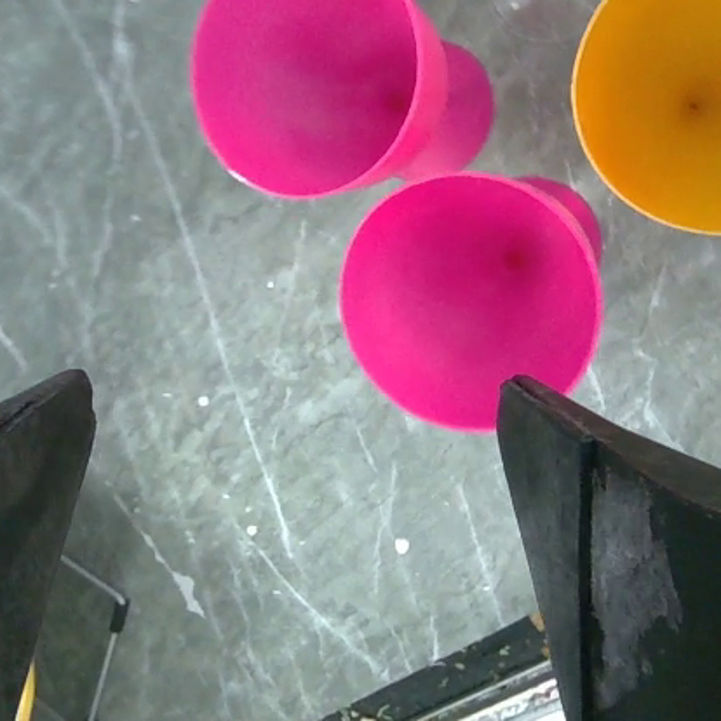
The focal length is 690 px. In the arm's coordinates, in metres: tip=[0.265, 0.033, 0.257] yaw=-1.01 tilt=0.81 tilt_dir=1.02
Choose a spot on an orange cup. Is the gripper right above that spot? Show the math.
Orange cup: at (720, 75)
Where the gripper would land: (470, 285)
Gap right in the image ≈ 0.088 m
Gap up in the image ≈ 0.084 m
Image right, in the arm's axes = (cos(yaw), sin(yaw)) = (cos(-1.01), sin(-1.01)) = (0.532, -0.847)
Image up, in the arm's axes = (-sin(yaw), cos(yaw)) = (0.847, 0.532)
Move = gap right · image right + gap up · image up = 0.088 · (0.532, -0.847) + 0.084 · (0.847, 0.532) = (0.118, -0.030) m
Goal = tip + move = (0.265, 0.033) + (0.118, -0.030) = (0.383, 0.003) m
Length of the move = √(0.118² + (-0.030)²) = 0.122 m
Lined up (within 0.02 m)? 0.122 ≥ 0.02, so no
